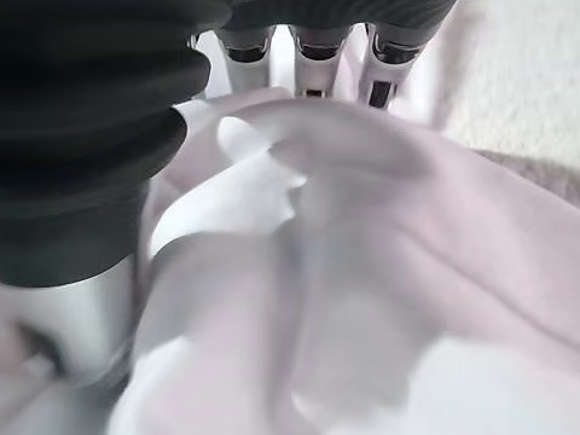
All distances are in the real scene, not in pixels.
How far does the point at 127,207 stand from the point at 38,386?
0.195 feet

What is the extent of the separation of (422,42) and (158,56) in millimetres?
88

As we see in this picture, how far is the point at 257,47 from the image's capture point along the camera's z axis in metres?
0.113

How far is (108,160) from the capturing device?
0.182 ft

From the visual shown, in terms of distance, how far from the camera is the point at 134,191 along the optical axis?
0.062 meters

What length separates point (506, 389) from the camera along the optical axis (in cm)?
9.9

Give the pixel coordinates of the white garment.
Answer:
(388, 267)

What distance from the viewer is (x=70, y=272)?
0.062m

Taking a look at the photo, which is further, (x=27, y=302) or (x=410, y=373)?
(x=410, y=373)

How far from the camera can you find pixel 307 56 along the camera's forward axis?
0.403 feet

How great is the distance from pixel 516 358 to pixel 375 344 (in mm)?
37

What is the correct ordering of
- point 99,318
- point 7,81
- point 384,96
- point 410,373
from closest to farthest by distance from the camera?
point 7,81, point 99,318, point 410,373, point 384,96

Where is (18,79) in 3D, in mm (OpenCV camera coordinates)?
(-32, -17, 44)

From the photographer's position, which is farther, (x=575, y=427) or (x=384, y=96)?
(x=384, y=96)

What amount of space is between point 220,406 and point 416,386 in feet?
0.164

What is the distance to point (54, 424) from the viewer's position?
0.281 ft

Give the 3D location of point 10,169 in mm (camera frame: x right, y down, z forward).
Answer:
(-38, -6, 50)

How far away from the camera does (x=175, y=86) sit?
0.061 m
